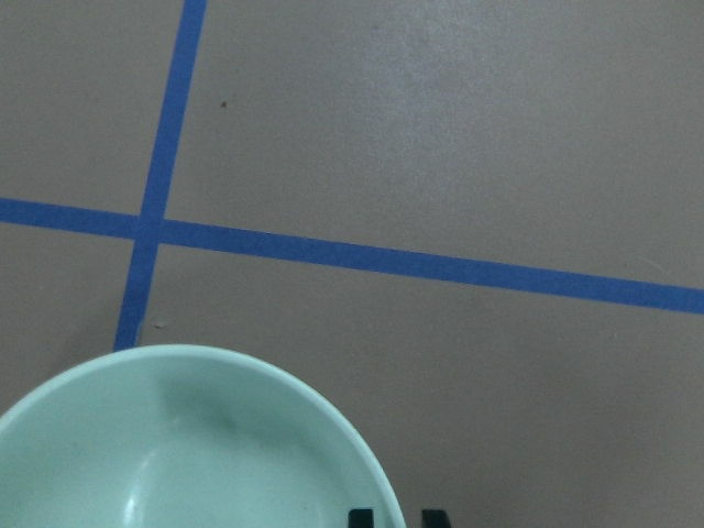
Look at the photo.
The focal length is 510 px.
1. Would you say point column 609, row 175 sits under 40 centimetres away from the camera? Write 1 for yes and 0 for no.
1
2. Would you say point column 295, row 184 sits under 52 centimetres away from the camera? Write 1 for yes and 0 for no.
1
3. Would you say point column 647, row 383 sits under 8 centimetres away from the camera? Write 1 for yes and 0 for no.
0
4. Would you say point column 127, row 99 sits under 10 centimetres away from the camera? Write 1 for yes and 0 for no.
0
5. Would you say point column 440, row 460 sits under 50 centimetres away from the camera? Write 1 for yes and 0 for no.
1
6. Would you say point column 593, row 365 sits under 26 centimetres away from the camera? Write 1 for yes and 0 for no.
1
